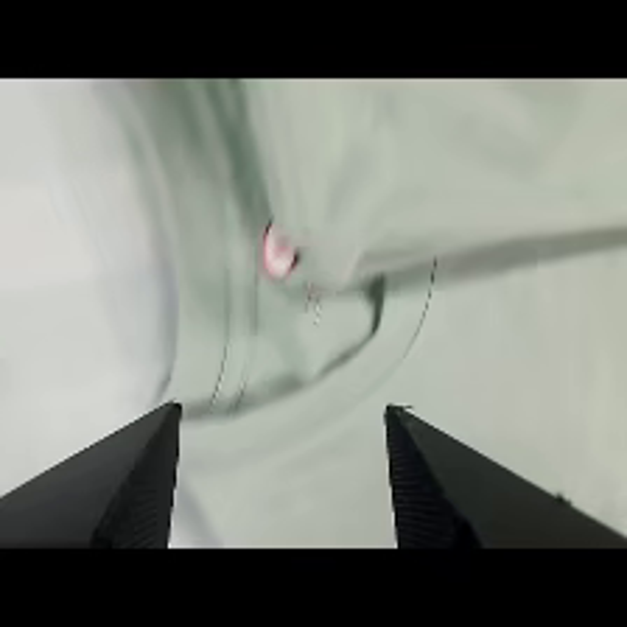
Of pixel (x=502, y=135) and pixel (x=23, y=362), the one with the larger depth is pixel (x=502, y=135).
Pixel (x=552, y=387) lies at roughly 33 cm from the camera.
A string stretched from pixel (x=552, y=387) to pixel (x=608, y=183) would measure 10 cm.
